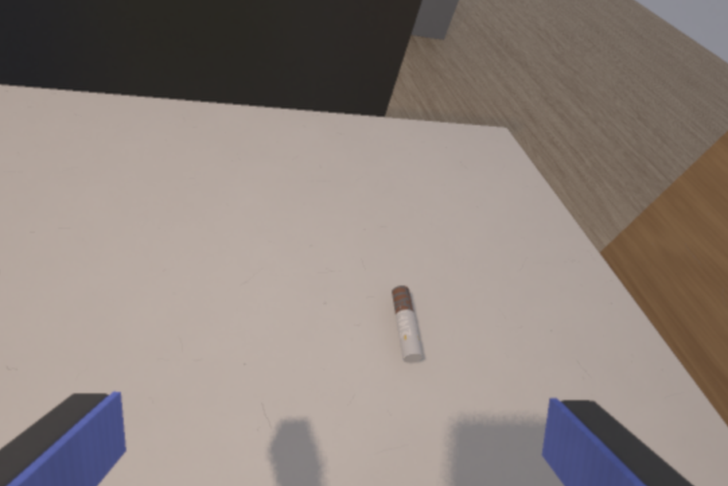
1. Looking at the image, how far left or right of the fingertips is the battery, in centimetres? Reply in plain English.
Measured left/right from the fingertips, the battery sits 3.6 centimeters right.
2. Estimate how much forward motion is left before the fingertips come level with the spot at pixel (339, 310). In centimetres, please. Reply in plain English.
Looking down the gripper's axis, the fingertips are behind the spot at pixel (339, 310) by 13.5 centimeters.
